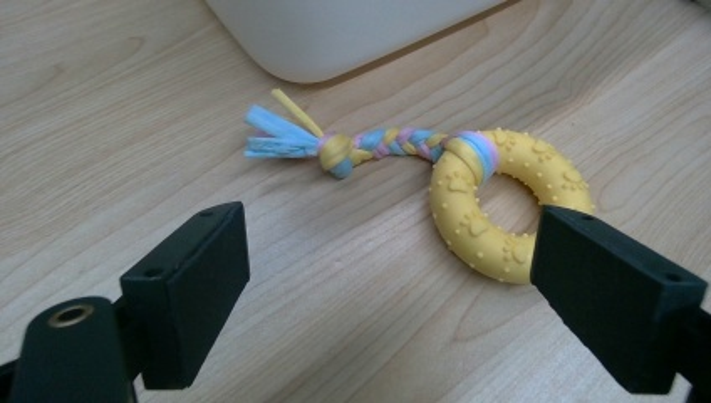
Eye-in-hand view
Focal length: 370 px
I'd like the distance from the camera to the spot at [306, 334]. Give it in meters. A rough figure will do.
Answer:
0.14 m from the camera.
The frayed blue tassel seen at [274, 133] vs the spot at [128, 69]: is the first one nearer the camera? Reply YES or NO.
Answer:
YES
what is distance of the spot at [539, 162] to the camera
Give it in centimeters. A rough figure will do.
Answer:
16 cm or so.
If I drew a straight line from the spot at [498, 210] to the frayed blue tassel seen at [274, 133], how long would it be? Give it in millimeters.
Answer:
I get 107 mm.
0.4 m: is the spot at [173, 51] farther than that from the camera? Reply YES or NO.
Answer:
NO
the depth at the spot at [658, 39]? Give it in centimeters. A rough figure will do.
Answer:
Close to 24 cm.
